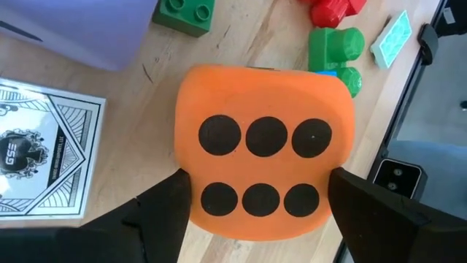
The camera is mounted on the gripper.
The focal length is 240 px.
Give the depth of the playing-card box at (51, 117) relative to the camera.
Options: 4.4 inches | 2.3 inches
4.4 inches
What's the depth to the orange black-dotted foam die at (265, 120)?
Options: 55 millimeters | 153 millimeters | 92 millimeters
92 millimeters
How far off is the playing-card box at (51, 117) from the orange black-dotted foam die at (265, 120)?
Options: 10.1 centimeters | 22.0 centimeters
10.1 centimeters
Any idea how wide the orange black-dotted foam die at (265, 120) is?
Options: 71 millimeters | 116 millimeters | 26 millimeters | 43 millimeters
71 millimeters
